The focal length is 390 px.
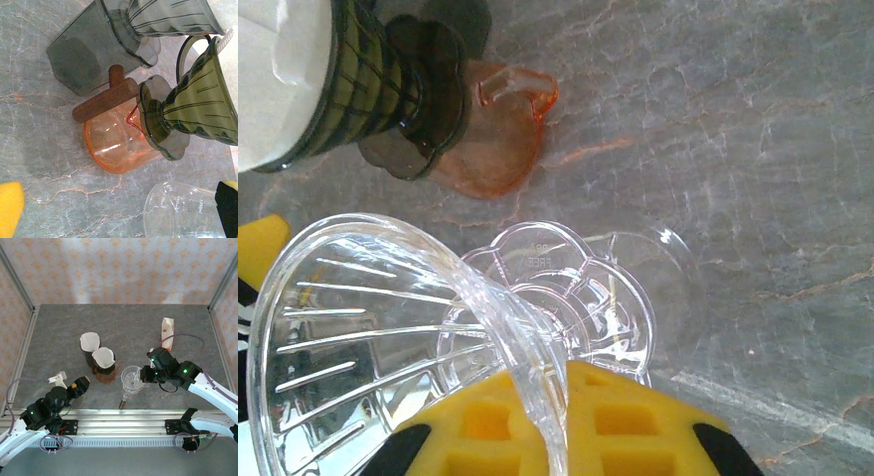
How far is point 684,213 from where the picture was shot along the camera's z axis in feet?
0.803

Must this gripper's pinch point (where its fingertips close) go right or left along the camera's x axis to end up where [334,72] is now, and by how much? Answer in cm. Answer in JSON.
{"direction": "left", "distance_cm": 8.5}

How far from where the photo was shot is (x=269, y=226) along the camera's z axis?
308 mm

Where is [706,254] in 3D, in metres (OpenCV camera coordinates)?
(0.090, 0.012, 0.239)

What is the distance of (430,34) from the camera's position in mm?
220

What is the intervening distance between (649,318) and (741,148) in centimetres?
12.1

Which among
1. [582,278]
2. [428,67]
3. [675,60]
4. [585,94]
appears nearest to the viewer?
[582,278]

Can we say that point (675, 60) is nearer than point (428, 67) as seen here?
No

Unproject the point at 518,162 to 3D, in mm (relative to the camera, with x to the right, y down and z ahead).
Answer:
(-30, -52, 279)

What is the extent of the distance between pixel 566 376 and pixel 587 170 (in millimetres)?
211

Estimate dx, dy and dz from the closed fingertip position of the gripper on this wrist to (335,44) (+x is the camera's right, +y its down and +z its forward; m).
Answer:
(-0.084, -0.106, 0.050)

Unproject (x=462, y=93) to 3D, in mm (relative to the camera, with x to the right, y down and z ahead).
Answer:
(-53, -78, 211)

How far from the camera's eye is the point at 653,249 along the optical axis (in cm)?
25.5

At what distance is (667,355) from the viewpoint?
0.252m

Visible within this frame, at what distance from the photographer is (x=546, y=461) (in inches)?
2.14

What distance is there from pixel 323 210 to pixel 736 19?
0.430m

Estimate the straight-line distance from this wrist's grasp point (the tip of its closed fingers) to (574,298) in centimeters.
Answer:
10.4

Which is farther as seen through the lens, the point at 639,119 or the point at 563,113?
the point at 563,113

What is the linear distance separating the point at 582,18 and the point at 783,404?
0.922 feet

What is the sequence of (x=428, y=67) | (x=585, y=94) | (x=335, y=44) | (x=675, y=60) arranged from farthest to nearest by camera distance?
1. (x=585, y=94)
2. (x=675, y=60)
3. (x=428, y=67)
4. (x=335, y=44)

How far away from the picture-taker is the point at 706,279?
0.785 feet

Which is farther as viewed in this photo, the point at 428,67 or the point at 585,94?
the point at 585,94

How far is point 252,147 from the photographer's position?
0.487 ft

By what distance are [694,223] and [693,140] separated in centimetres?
5.2

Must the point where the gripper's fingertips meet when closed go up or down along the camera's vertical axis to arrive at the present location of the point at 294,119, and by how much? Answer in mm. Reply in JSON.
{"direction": "up", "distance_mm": 78}

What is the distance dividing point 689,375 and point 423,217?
25.6 cm

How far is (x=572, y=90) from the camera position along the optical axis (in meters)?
0.280
